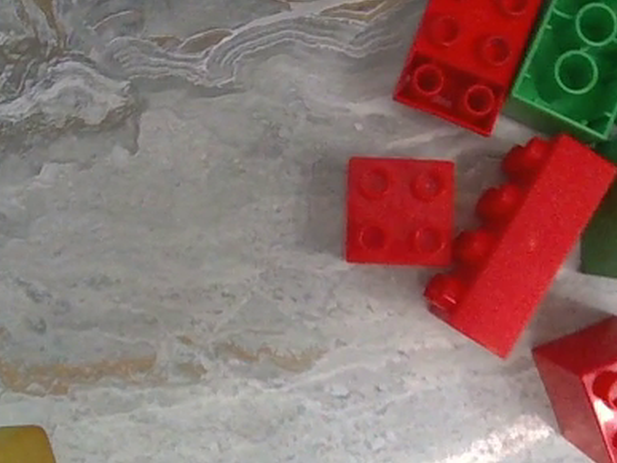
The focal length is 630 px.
| the red lego at column 533, row 216 size along longest axis | 63 mm |
| the green lego at column 585, row 48 / the red lego at column 533, row 216 distance | 57 mm |
